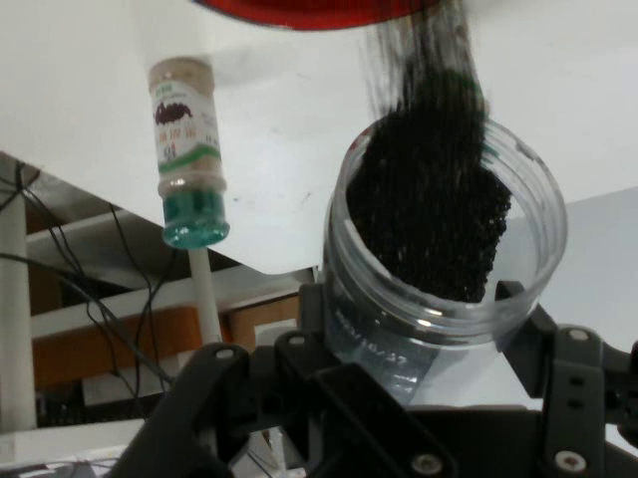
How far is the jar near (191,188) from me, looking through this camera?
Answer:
32.7cm
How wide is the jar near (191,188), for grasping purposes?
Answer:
3.5cm
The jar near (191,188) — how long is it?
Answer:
10.9cm
